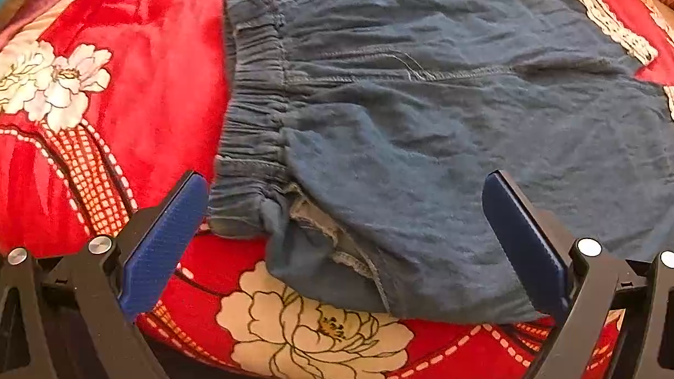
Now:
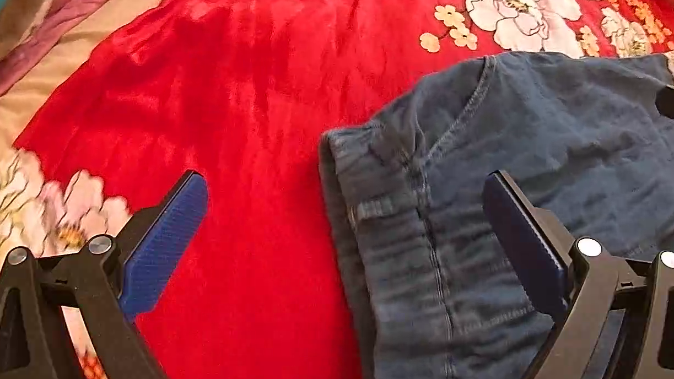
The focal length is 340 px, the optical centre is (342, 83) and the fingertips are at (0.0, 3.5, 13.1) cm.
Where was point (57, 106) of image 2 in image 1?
[68, 14]
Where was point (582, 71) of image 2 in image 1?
out of view
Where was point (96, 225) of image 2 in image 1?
[87, 65]
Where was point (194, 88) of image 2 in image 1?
out of view
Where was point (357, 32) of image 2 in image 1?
out of view
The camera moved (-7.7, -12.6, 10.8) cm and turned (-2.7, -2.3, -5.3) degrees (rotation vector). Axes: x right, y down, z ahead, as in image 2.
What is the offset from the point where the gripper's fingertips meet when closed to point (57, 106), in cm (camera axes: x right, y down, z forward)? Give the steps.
In image 1: (68, 14)
Lens distortion: too large to triangulate
Estimated depth: about 16.6 cm
Right of the camera: about -19.0 cm
Down from the camera: about 1.6 cm
From the fingertips = (right, down, depth) - fingertips = (-19.0, 1.6, 16.6) - (0.0, 3.5, 13.1) = (-19.0, -1.9, 3.5) cm
Between the fingers? no
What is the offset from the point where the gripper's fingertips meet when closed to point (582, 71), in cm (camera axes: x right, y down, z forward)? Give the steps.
In image 1: out of view, so can't triangulate
Estimated depth: about 23.2 cm
Right of the camera: about 20.0 cm
Down from the camera: about -0.9 cm
From the fingertips = (right, down, depth) - fingertips = (20.0, -0.9, 23.2) - (0.0, 3.5, 13.1) = (20.0, -4.4, 10.1) cm
Between the fingers? no
